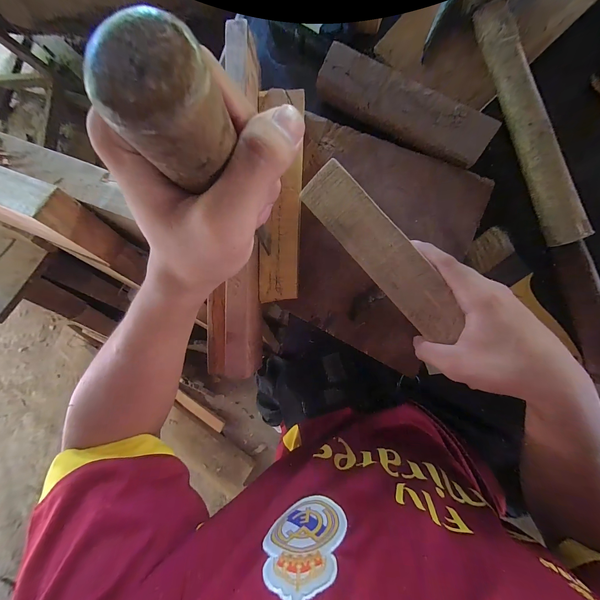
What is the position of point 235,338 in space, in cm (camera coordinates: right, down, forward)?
(-6.2, 3.8, 26.0)

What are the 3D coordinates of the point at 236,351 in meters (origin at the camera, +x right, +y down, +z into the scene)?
(-0.061, 0.050, 0.258)

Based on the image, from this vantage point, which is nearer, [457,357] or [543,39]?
[457,357]

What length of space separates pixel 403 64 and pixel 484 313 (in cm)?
29.8

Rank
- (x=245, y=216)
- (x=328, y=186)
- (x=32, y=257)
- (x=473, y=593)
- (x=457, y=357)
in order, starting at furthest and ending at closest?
1. (x=32, y=257)
2. (x=328, y=186)
3. (x=457, y=357)
4. (x=473, y=593)
5. (x=245, y=216)

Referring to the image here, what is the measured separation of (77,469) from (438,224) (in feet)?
1.284

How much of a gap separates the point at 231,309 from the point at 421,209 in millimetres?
231

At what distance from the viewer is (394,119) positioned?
286 millimetres

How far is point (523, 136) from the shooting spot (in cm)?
26.1

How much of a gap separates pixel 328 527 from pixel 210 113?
0.787 ft

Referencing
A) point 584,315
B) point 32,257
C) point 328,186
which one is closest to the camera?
point 328,186

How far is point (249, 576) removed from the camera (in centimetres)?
16.1

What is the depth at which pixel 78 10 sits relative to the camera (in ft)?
2.461

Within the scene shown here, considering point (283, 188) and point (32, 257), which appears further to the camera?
point (32, 257)

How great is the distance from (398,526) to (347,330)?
0.559 feet

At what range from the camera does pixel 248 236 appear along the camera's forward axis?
112 mm

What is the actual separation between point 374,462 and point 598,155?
1.412 feet

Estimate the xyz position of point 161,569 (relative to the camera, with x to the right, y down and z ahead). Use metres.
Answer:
(-0.088, 0.170, 0.169)

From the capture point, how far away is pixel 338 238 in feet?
0.835

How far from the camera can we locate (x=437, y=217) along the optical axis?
0.952 feet

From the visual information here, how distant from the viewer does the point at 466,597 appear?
14.9cm

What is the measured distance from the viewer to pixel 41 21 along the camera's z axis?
0.806m

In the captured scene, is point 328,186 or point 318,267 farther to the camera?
point 318,267
